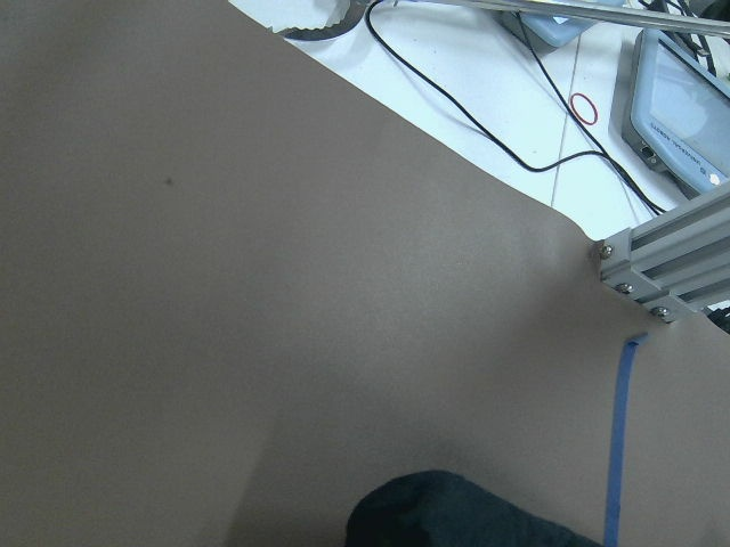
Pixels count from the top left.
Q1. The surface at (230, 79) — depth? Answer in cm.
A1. 27.3

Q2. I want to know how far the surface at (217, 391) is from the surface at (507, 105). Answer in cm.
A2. 44.7

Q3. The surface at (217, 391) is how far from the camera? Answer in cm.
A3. 21.6

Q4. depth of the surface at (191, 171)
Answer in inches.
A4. 9.6

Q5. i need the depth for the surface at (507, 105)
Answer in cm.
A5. 54.4

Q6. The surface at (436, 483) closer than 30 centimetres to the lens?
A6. yes

